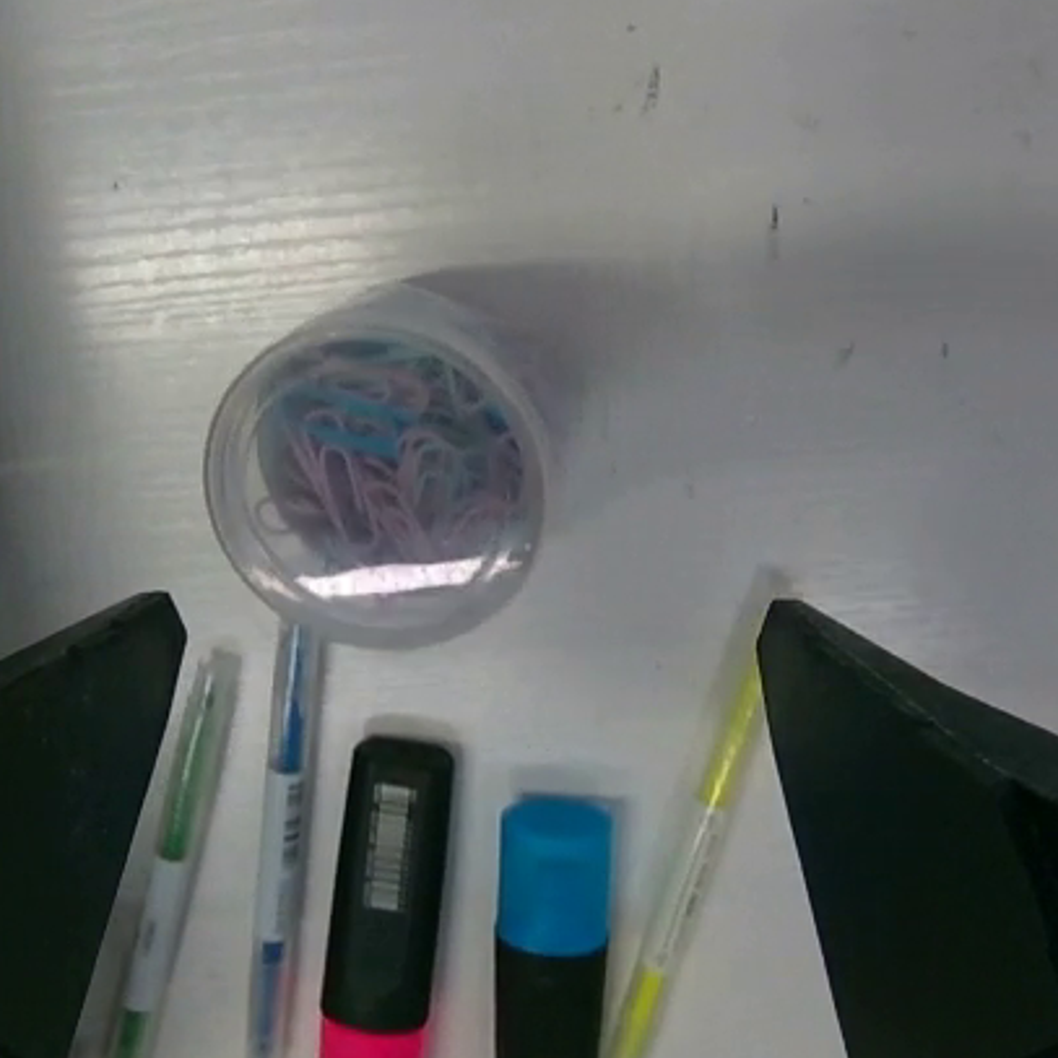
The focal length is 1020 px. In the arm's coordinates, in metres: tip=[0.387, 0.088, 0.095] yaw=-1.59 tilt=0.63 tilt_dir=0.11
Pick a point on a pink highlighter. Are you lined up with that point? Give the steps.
Pink highlighter: at (396, 817)
Spot straight below the gripper: (488, 557)
Offset right in the image ≈ -0.026 m
Offset up in the image ≈ -0.076 m
Image right, in the arm's axes = (cos(yaw), sin(yaw)) = (cos(-1.59), sin(-1.59)) = (-0.019, -1.000)
Image up, in the arm's axes = (-sin(yaw), cos(yaw)) = (1.000, -0.019)
Move = offset right · image right + offset up · image up = -0.026 · (-0.019, -1.000) + (-0.076) · (1.000, -0.019) = (-0.076, 0.027) m
New position = tip + move = (0.387, 0.088) + (-0.076, 0.027) = (0.311, 0.115) m
Length of the move = √((-0.076)² + 0.027²) = 0.081 m
Lined up (within 0.02 m)? 0.081 ≥ 0.02, so no
